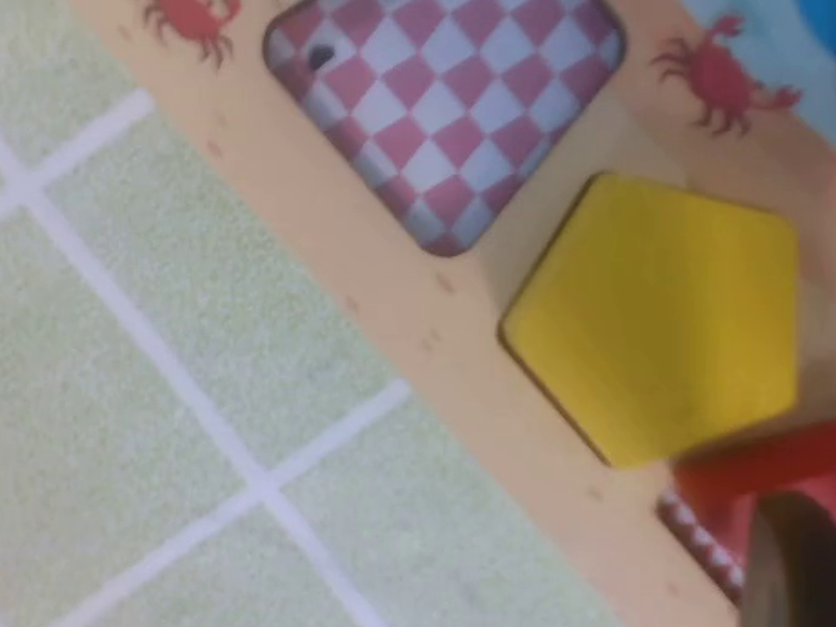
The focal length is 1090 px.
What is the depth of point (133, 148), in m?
0.134
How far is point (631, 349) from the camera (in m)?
0.137
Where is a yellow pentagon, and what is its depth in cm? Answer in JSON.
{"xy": [651, 320], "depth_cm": 13.7}
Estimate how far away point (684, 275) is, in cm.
13.6
